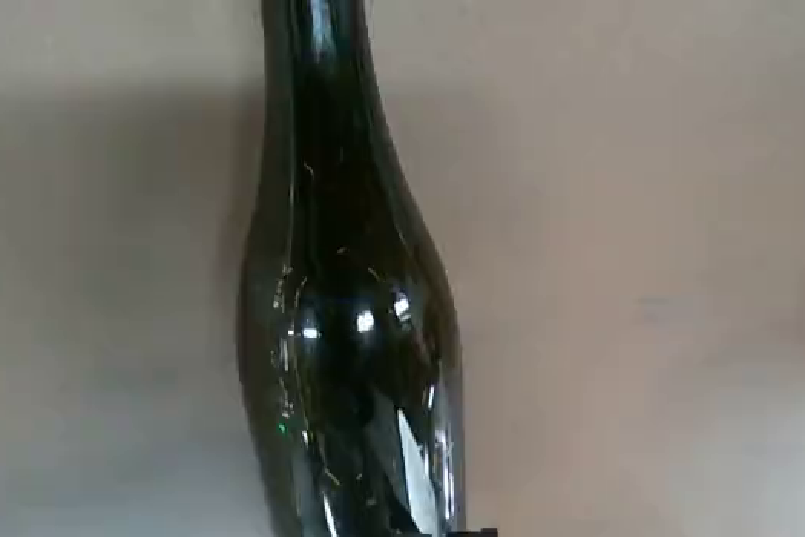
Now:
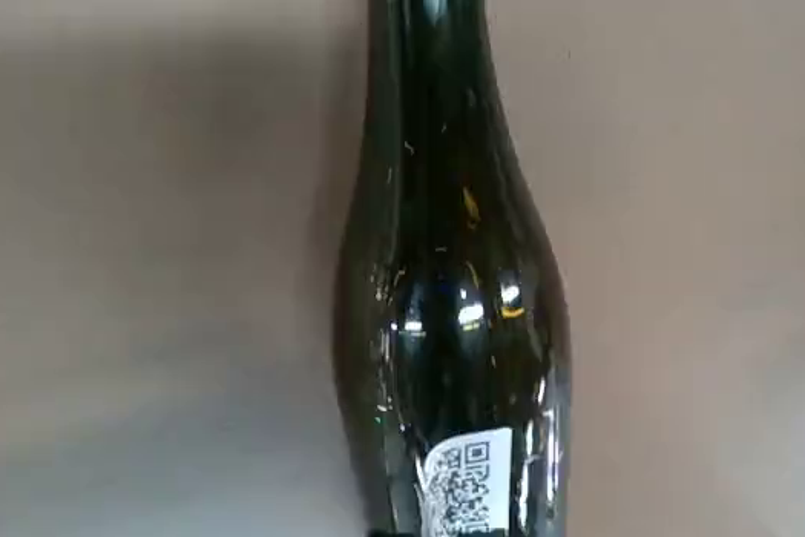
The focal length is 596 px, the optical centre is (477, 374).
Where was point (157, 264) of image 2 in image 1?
[72, 267]
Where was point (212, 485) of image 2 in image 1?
[127, 485]
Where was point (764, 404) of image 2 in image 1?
[672, 415]
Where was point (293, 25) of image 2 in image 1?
[204, 52]
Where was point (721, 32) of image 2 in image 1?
[603, 73]
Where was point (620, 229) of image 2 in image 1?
[521, 246]
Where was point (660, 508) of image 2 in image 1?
[578, 516]
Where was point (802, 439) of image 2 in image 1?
[712, 450]
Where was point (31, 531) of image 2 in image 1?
out of view
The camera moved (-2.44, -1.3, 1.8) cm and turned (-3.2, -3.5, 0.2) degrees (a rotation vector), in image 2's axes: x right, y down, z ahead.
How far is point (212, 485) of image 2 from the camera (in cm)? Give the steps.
Same point in image 1: (127, 485)
Lens distortion: small
Without the rotation = (127, 485) rotated by (3.2, 3.5, -0.2) degrees = (177, 449)
Parallax in y = 449 - 485 = -36 px
Pixels from centre = 449 - 374 = 75 px
Depth = (focal length * move down - pixels from centre * move ahead) / parallax = (596 * (-1.3) - 75 * 1.8) / (-36) = (-774.8 - 135) / (-36) = -909.8 / (-36) = 25.3 cm
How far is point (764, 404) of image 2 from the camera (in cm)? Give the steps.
Same point in image 1: (672, 415)
Lens distortion: small
Without the rotation = (672, 415) rotated by (3.2, 3.5, -0.2) degrees = (713, 381)
Parallax in x = 713 - 764 = -51 px
Pixels from centre = 713 - 477 = 236 px
Depth = (focal length * move right - pixels from centre * move ahead) / parallax = (596 * (-2.44) - 236 * 1.8) / (-51) = (-1454.24 - 424.8) / (-51) = -1879.04 / (-51) = 36.8 cm
